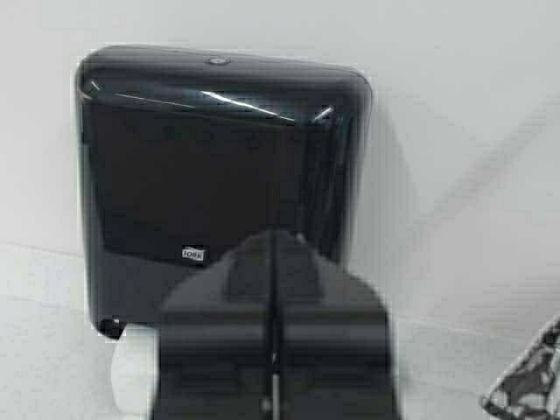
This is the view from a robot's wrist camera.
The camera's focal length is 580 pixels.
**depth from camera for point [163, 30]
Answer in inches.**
27.6 inches

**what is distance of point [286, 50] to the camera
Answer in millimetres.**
680 millimetres

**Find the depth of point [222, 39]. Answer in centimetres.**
68.9 centimetres

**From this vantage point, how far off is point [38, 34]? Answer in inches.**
29.1 inches

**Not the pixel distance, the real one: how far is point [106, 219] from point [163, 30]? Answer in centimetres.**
24.6 centimetres

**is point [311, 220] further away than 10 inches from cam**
yes

